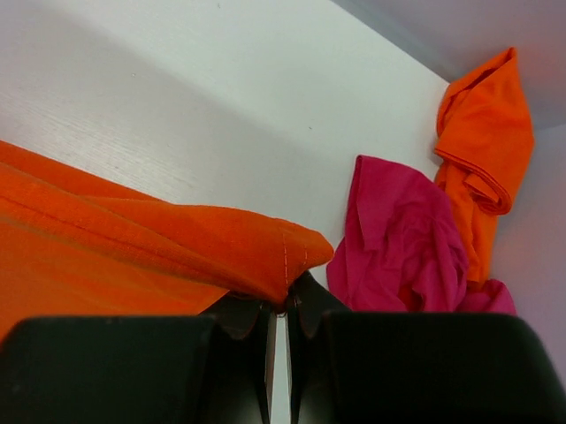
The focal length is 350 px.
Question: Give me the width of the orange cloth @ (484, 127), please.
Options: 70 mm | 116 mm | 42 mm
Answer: 116 mm

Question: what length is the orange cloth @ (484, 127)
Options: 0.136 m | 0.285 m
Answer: 0.285 m

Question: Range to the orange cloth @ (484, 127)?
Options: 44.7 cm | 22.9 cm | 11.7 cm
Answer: 44.7 cm

